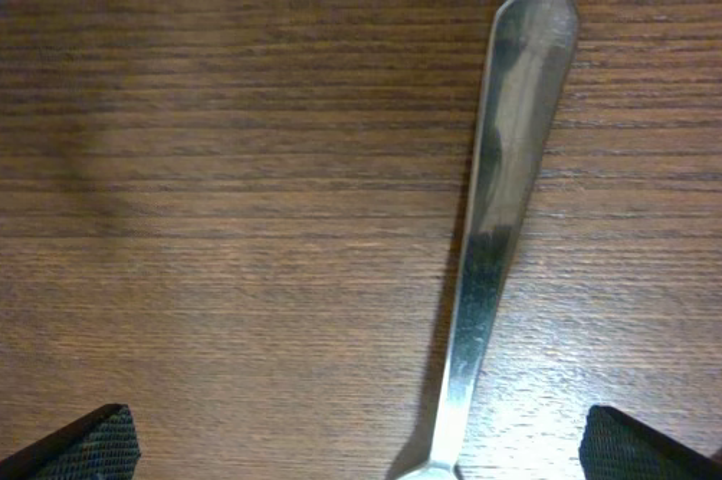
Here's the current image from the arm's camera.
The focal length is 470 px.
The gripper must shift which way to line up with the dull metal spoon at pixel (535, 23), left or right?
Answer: right
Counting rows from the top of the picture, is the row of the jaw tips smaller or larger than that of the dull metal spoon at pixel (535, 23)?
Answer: larger
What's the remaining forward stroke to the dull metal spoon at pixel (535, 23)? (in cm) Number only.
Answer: 4.3
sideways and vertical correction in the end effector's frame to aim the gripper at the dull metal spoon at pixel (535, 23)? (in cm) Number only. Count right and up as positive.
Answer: 4.0, 7.5
